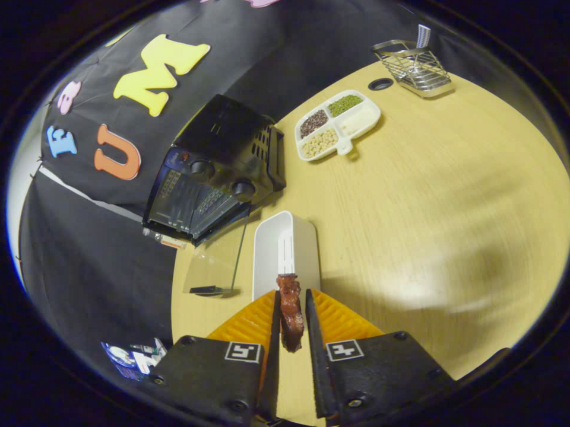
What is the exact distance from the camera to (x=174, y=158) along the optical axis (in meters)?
0.221

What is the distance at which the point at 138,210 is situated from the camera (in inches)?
34.52

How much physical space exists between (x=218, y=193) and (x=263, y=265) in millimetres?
278

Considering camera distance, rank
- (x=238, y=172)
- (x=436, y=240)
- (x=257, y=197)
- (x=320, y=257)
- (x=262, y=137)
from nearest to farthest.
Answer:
(x=436, y=240) → (x=320, y=257) → (x=238, y=172) → (x=257, y=197) → (x=262, y=137)

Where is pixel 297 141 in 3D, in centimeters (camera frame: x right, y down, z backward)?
(2.1, -15.3, -33.0)

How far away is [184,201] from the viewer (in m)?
0.500

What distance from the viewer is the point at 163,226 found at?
16.66 inches

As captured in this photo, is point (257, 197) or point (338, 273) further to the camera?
point (257, 197)

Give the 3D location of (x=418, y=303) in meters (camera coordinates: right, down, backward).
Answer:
(0.117, 0.092, -0.118)

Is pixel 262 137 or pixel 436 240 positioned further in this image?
pixel 262 137

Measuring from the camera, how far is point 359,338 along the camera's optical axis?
69mm

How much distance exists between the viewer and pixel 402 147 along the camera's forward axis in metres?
0.189

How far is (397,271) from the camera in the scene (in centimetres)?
14.9

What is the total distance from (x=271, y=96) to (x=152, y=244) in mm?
1051

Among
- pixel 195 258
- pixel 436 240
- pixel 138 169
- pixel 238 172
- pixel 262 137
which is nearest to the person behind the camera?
pixel 436 240

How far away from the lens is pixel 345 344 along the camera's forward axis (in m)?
0.061

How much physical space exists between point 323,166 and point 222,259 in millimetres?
307

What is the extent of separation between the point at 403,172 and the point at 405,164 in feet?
0.044

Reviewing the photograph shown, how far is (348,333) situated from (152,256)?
1.155 meters

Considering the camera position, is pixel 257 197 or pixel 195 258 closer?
pixel 257 197

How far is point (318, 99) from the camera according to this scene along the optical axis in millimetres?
386

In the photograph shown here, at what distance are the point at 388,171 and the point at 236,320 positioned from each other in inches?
8.85

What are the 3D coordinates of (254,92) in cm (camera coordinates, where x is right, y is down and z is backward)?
(-9.6, -41.6, -45.3)
